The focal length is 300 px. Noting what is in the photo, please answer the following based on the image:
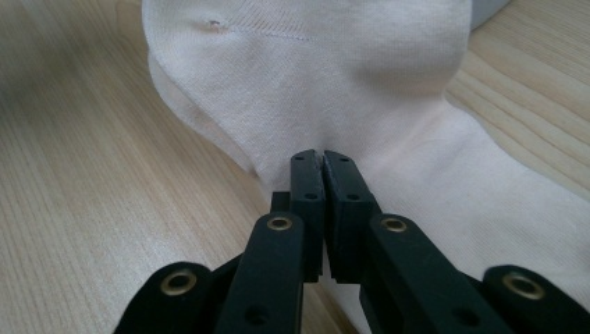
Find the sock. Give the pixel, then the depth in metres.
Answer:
[312,75], 0.098 metres

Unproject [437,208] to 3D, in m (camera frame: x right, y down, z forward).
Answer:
(0.046, 0.013, 0.096)

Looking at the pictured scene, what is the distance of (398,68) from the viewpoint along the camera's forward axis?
9.8 cm

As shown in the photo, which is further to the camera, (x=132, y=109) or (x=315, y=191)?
(x=132, y=109)

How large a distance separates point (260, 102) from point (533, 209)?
91mm

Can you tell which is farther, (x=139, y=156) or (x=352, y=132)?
(x=139, y=156)

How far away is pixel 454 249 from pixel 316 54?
2.87 inches

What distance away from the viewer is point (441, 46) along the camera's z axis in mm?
93

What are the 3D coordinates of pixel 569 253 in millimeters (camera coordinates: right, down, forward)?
(78, 25, 86)

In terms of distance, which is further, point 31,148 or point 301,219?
point 31,148

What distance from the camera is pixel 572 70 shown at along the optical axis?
0.446 feet

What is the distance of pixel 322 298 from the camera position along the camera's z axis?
3.66 inches

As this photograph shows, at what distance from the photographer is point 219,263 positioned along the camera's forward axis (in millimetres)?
104

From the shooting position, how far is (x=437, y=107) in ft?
0.374

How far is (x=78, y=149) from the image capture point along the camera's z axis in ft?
0.430

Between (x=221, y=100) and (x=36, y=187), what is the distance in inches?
3.66

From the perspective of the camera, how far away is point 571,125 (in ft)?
0.400

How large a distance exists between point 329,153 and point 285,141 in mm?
15
